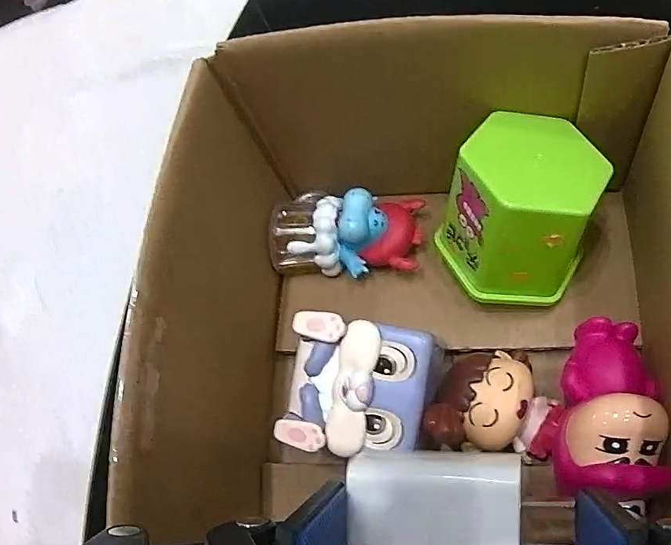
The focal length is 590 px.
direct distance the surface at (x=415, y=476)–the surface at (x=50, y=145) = 33 centimetres
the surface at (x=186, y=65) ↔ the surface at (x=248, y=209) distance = 16 centimetres
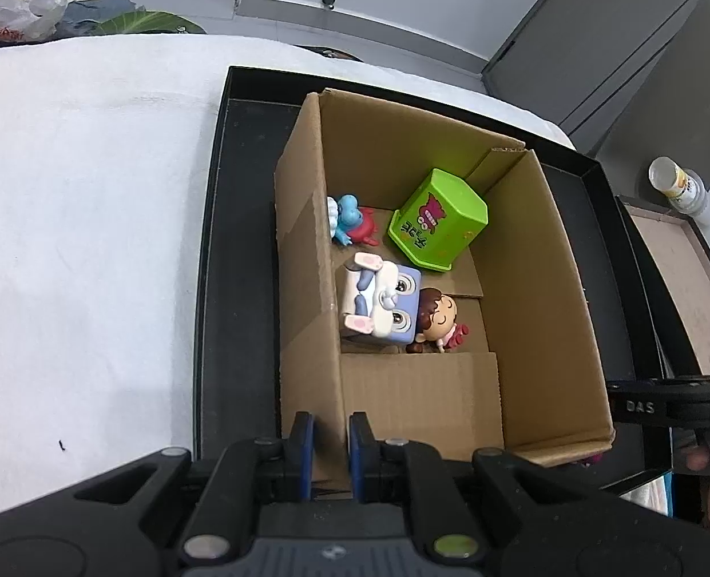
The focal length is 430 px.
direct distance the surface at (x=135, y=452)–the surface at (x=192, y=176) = 19 centimetres
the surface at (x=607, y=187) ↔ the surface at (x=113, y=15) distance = 132 centimetres
